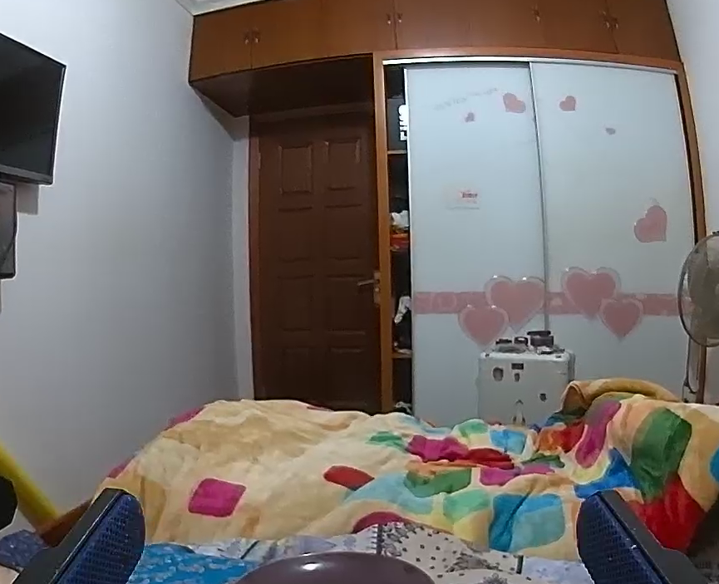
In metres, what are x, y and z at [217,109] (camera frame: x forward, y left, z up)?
(2.917, 0.853, 1.128)

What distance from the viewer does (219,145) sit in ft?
9.71

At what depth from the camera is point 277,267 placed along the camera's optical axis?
3.08 metres

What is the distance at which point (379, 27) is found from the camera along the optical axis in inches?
92.32

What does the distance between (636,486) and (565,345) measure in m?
1.52

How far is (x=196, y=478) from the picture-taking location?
2.767ft

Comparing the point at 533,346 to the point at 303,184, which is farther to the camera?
the point at 303,184

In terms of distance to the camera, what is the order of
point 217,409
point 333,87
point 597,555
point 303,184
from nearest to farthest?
point 597,555 < point 217,409 < point 333,87 < point 303,184

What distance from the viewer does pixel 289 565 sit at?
1.595 ft

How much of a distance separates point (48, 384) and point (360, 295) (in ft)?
5.96

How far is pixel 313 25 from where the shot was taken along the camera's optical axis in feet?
7.92

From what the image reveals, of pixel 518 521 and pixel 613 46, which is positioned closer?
pixel 518 521

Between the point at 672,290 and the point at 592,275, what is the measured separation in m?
0.41

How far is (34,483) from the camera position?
135.3cm

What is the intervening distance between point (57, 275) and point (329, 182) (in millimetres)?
1770

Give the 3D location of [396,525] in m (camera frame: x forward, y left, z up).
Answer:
(0.639, -0.051, -0.311)

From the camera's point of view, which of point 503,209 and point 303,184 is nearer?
point 503,209

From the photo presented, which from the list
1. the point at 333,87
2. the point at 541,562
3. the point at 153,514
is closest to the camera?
the point at 541,562

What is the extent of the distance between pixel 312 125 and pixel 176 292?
4.390 feet

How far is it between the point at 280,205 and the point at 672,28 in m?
2.48

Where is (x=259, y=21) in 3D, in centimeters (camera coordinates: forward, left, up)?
(247.4, 52.8, 147.9)

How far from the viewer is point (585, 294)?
216.1 cm

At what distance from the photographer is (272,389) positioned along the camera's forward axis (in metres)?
3.06
